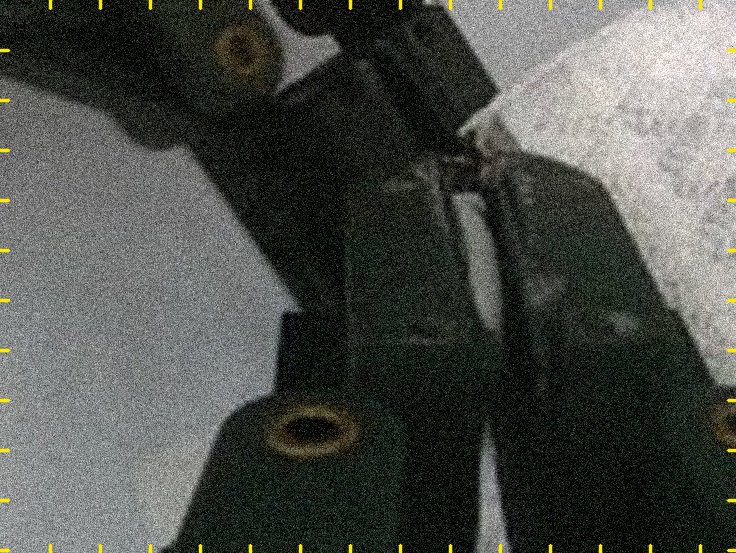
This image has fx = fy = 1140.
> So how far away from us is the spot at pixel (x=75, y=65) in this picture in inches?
4.4 inches
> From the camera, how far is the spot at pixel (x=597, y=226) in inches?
3.4 inches
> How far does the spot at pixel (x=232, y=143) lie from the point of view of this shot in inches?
4.8 inches
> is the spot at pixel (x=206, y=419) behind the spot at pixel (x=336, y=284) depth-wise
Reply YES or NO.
YES
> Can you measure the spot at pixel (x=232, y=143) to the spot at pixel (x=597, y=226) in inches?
1.9 inches
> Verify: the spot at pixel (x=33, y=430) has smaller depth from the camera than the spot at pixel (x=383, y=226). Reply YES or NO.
NO
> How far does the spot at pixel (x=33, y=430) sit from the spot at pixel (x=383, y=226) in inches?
4.2 inches
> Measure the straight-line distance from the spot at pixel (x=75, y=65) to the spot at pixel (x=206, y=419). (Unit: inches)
2.9 inches
